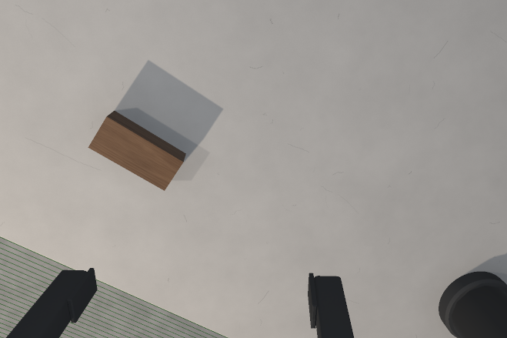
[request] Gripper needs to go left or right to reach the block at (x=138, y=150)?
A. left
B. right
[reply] A
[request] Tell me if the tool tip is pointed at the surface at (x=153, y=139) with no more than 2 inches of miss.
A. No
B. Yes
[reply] A
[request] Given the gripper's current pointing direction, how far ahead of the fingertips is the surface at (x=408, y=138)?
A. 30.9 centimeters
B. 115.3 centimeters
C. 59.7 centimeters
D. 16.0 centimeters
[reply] A
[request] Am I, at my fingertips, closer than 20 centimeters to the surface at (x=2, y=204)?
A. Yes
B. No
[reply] B
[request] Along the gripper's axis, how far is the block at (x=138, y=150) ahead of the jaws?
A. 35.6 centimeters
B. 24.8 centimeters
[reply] B
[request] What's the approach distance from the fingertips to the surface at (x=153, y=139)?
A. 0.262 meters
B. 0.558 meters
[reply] A
